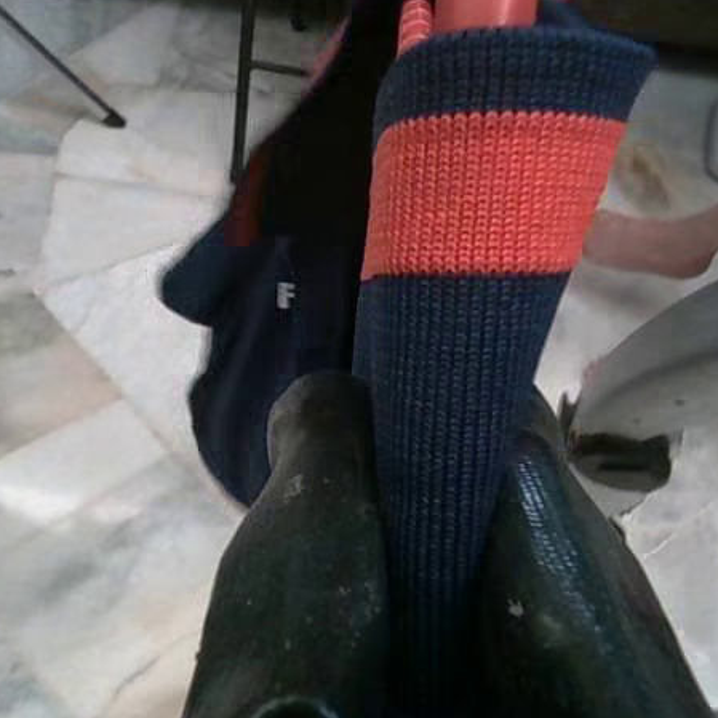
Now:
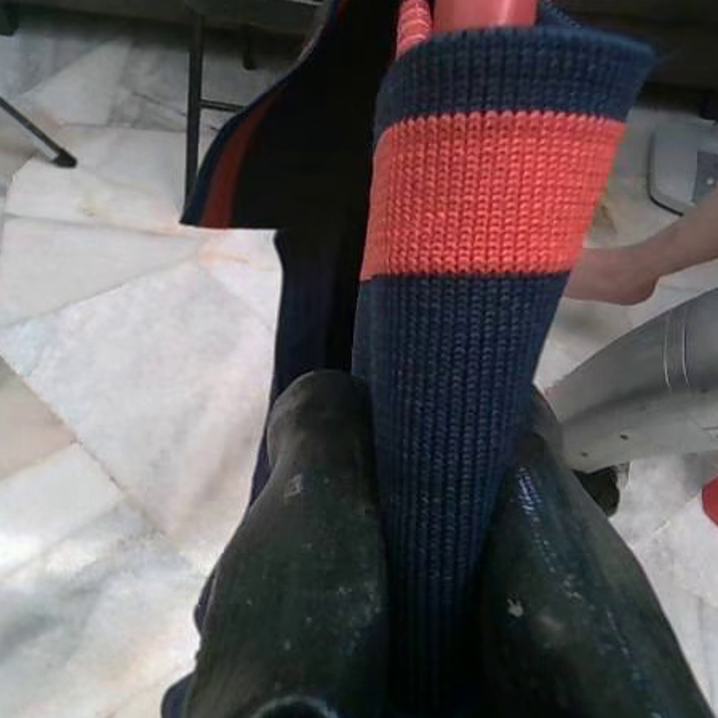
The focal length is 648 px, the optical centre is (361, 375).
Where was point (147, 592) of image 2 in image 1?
[189, 546]
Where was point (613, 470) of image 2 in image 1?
[665, 439]
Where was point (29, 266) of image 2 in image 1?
[78, 224]
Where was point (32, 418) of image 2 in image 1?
[80, 373]
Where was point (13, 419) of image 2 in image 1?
[62, 374]
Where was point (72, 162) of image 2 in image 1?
[121, 122]
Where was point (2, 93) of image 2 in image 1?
[55, 52]
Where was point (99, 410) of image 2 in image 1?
[145, 368]
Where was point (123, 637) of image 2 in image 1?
[165, 588]
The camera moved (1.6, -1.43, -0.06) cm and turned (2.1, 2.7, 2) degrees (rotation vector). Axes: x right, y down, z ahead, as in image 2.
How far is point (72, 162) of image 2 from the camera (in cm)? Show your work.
Match in image 1: (121, 122)
Lens distortion: small
Corrected for the turn = (121, 122) rotated by (-2.1, -2.7, -2) degrees = (81, 154)
Parallax in x = 81 - 72 = 9 px, too small to triangulate
Estimated depth: about 110.0 cm
